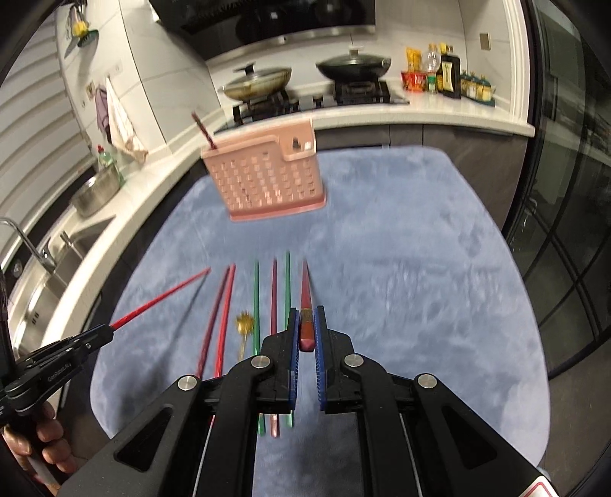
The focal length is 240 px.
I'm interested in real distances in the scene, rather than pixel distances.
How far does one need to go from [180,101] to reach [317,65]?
61.4 cm

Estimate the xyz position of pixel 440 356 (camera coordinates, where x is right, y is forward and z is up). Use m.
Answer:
(0.140, 0.205, -0.105)

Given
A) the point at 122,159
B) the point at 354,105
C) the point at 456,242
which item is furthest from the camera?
the point at 122,159

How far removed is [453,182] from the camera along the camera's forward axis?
1.289 ft

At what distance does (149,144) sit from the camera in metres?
0.724

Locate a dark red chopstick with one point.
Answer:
(305, 294)

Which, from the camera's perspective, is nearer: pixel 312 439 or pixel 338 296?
pixel 312 439

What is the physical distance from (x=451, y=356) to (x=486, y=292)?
102 millimetres

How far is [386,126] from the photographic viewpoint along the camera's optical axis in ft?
2.148

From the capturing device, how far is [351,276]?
300mm

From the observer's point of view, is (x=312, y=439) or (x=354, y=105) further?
(x=354, y=105)

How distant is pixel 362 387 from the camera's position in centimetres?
6.5

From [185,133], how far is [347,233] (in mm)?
895

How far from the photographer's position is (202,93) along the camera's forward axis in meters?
0.917

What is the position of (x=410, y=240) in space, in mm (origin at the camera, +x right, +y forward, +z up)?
(150, 319, 24)

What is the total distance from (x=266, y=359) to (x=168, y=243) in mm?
466

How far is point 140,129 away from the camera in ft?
2.190

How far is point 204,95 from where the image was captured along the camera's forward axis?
3.073ft
